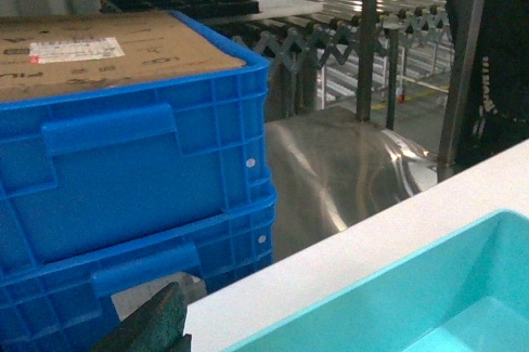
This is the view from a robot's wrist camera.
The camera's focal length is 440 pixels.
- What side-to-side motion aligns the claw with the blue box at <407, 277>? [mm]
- right 53 mm
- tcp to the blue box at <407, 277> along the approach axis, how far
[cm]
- 18.2 cm
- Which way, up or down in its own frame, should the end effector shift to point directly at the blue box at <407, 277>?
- down
